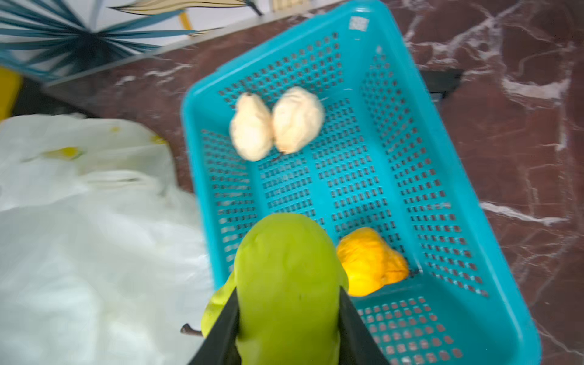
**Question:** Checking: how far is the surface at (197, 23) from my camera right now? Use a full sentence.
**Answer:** Measured from the camera, the surface at (197, 23) is 42 cm away.

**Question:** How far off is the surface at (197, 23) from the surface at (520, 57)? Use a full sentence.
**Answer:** distance from the surface at (520, 57) to the surface at (197, 23) is roughly 54 cm

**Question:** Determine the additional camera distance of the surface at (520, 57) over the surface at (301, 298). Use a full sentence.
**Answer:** The camera's distance to the surface at (520, 57) is greater than its distance to the surface at (301, 298) by 19 cm.

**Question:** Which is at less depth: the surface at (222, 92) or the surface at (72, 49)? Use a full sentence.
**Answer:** When the surface at (222, 92) and the surface at (72, 49) are compared by distance to the camera, the closer is the surface at (222, 92).

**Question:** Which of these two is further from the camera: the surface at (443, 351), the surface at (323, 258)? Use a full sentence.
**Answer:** Of the surface at (443, 351) and the surface at (323, 258), the camera is farther from the surface at (443, 351).

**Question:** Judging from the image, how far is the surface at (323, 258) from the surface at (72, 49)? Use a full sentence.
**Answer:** The straight-line distance between the surface at (323, 258) and the surface at (72, 49) is 70 cm.

